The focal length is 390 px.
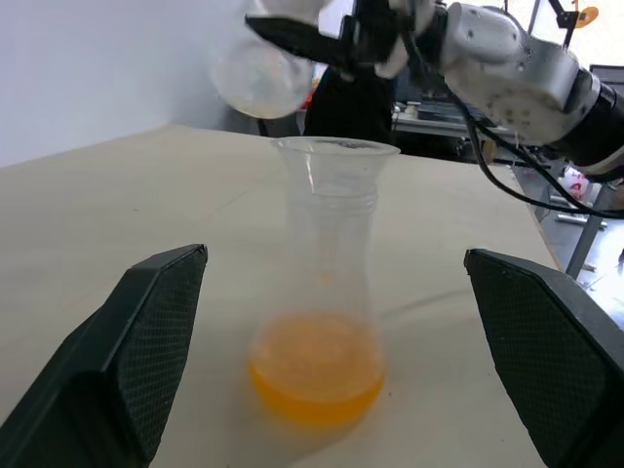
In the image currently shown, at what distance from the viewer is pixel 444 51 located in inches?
10.34

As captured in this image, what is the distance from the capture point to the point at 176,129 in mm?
827

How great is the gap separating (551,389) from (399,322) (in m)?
0.214

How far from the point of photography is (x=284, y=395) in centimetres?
20.4

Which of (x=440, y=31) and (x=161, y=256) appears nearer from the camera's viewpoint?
(x=161, y=256)

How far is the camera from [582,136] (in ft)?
0.926

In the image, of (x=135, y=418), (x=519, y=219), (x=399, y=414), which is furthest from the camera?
(x=519, y=219)

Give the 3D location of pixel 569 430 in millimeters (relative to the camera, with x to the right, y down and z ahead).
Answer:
(43, 32, 62)

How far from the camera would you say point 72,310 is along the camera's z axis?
0.893 feet

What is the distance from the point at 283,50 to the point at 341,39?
4.2 centimetres

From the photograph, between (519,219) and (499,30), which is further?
(519,219)

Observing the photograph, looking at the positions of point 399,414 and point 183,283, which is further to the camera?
point 399,414

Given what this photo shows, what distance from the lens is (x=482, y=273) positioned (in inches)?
3.76

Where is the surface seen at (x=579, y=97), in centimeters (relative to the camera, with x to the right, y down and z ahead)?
(19.0, -9.8, 26.7)

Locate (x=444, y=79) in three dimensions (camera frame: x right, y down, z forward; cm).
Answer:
(9.8, -11.5, 27.9)

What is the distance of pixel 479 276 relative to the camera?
0.319 ft

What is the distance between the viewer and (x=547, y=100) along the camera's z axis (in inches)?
10.38

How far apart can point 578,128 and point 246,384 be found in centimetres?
29.3

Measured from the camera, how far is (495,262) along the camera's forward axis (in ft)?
0.297

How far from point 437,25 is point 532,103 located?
8.8 centimetres

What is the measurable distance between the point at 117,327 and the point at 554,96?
303 mm

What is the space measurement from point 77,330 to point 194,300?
0.101 feet

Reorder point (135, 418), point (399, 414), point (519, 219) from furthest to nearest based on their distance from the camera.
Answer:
point (519, 219) → point (399, 414) → point (135, 418)
